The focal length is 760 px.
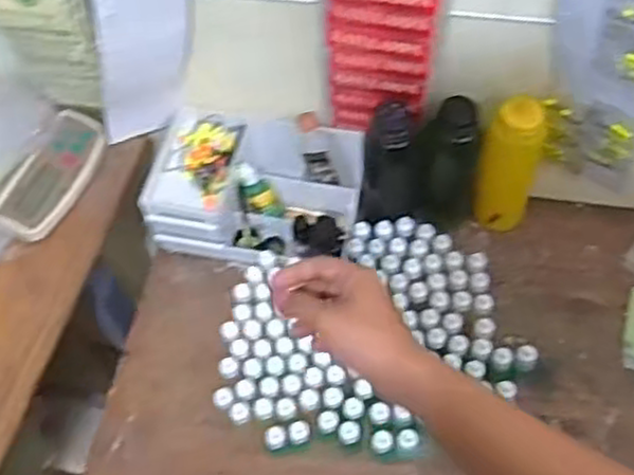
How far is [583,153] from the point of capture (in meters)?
0.780

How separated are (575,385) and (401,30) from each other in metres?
0.415

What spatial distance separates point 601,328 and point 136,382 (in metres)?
0.509

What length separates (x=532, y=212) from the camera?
93.5 cm

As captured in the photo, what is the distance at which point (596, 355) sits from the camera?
81.9 cm

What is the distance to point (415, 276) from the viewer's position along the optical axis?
82.8cm

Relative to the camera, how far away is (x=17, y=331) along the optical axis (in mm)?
763

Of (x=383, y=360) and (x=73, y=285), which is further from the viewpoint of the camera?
(x=73, y=285)

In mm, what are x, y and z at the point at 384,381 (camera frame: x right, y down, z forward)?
(47, 100, 533)

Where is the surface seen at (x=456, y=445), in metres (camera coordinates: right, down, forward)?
(0.092, 0.137, 0.503)

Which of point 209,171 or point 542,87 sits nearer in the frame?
point 542,87

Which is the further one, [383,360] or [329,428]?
[329,428]

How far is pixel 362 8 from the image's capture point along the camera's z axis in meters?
0.671

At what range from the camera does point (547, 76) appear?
768mm

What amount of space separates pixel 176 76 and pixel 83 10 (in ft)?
0.409

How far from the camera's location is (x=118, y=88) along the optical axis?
0.793 metres

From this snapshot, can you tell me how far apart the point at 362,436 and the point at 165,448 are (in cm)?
20.2

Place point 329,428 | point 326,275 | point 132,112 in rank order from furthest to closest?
point 132,112 → point 329,428 → point 326,275

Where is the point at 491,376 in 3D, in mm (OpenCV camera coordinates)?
(179, 142, 783)

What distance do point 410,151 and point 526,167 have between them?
12.7 cm

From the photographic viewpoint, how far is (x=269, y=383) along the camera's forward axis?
0.781 meters

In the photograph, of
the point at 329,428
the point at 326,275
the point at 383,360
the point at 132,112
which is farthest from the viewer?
the point at 132,112

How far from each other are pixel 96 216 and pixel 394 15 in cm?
40.6
